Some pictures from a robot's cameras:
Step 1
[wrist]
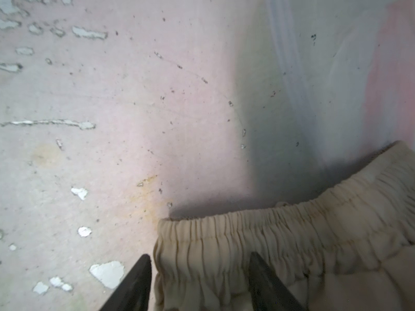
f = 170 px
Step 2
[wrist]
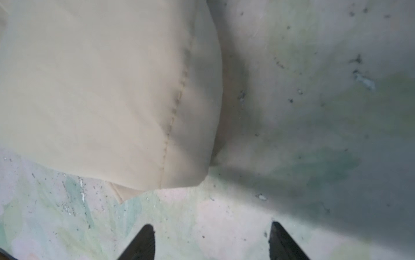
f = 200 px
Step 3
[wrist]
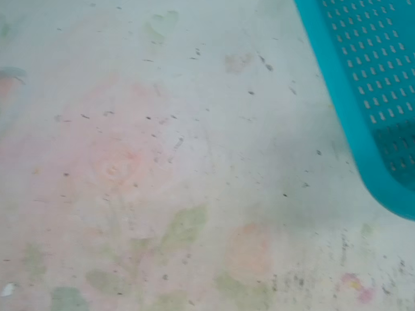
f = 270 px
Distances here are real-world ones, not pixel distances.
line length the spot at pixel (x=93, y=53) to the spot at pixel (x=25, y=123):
4 inches.
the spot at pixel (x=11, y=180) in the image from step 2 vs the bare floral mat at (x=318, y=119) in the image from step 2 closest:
The bare floral mat at (x=318, y=119) in the image from step 2.
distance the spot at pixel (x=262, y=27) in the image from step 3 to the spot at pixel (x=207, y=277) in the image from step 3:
10 inches.
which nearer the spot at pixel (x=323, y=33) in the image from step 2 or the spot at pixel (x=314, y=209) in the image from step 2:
The spot at pixel (x=323, y=33) in the image from step 2.
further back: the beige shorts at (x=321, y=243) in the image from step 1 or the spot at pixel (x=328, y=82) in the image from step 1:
The spot at pixel (x=328, y=82) in the image from step 1.
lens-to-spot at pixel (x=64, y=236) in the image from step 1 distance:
4 inches.
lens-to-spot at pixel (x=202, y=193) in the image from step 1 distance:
5 inches.
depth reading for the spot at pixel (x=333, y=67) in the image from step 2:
4 inches.
